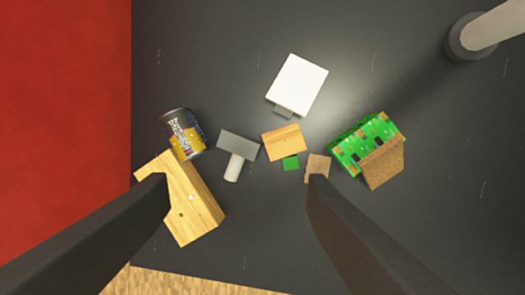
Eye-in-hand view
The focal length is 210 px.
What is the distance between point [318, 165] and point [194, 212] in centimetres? 30.4
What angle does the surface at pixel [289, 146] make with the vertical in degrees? 90
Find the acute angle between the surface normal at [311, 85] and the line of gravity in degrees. 22
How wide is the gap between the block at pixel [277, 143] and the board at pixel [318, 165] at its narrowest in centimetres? 1.7
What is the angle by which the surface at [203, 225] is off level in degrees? 0
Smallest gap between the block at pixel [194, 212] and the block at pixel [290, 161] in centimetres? 19.2
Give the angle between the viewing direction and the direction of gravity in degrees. 10
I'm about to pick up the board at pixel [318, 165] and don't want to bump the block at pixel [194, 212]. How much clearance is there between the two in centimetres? 21.4
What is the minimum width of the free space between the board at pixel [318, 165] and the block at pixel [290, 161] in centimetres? 1.7
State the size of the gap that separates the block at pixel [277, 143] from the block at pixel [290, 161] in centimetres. 0.6
